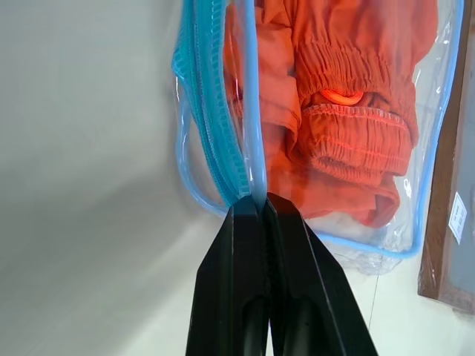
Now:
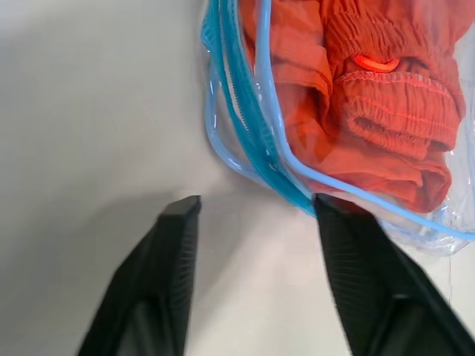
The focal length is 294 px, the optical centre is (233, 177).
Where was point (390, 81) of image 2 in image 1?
[354, 115]
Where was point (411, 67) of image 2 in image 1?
[374, 100]
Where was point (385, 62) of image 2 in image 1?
[350, 95]
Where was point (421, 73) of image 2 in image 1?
[382, 108]
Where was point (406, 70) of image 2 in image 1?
[369, 103]
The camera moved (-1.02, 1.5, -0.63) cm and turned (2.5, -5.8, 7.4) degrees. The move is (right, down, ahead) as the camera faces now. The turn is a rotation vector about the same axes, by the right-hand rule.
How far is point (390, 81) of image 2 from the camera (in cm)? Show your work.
In image 1: (354, 115)
Lens distortion: small
Corrected for the turn = (354, 115) rotated by (-2.5, 5.8, -7.4) degrees = (380, 108)
Shift in y = 108 − 81 = 27 px
Pixels from centre = 108 − 177 = -69 px
Depth = (focal length × move down − pixels from centre × move ahead) / shift = (294 × 1.5 − (-69) × (-0.63)) / 27 = (441 − 43.47) / 27 = 397.53 / 27 = 14.7 cm
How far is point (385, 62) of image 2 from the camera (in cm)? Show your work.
In image 1: (350, 95)
Lens distortion: small
Corrected for the turn = (350, 95) rotated by (-2.5, 5.8, -7.4) degrees = (373, 89)
Shift in y = 89 − 62 = 27 px
Pixels from centre = 89 − 177 = -88 px
Depth = (focal length × move down − pixels from centre × move ahead) / shift = (294 × 1.5 − (-88) × (-0.63)) / 27 = (441 − 55.44) / 27 = 385.56 / 27 = 14.3 cm
